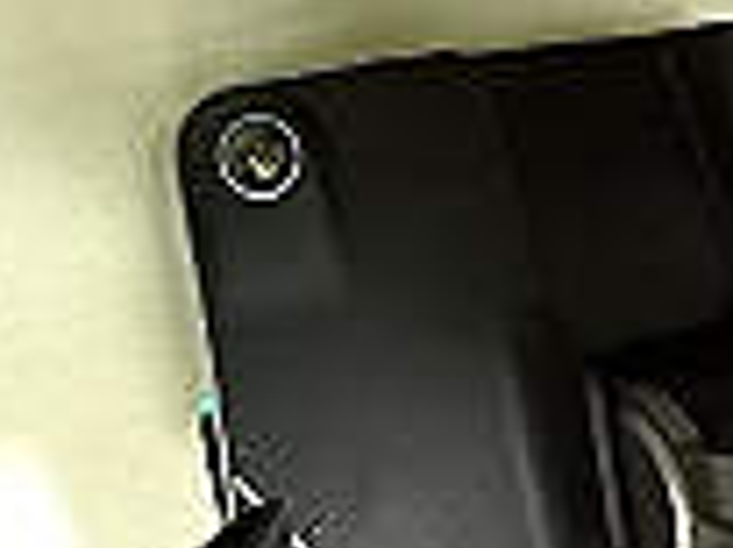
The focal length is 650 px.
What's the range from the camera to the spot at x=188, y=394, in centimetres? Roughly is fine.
70 centimetres.
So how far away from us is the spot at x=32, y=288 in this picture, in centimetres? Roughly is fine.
68 centimetres.
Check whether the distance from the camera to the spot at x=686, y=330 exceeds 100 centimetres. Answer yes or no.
No.
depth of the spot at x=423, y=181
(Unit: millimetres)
446 millimetres.
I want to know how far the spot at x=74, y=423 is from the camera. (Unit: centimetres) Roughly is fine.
69 centimetres.
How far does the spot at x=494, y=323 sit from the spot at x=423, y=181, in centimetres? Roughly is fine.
11 centimetres.
